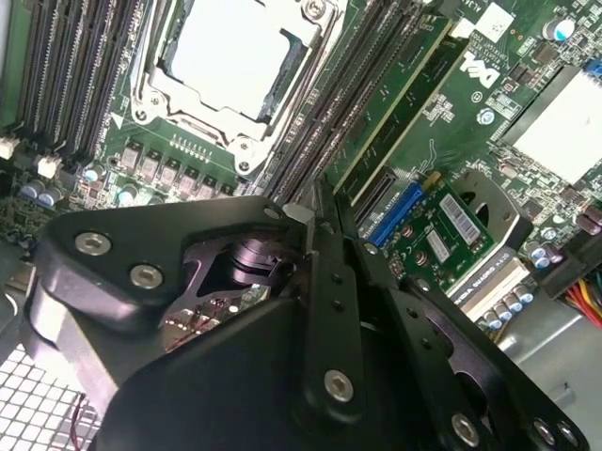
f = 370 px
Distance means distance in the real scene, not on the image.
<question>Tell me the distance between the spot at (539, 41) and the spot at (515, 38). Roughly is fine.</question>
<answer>1 centimeter</answer>
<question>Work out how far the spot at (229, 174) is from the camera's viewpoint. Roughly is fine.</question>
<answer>20 centimeters</answer>
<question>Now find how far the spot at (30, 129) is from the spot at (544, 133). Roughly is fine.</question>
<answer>25 centimeters</answer>
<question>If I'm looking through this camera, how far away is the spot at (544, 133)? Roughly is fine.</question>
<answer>18 centimeters</answer>
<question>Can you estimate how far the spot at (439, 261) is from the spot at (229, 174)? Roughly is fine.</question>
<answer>11 centimeters</answer>
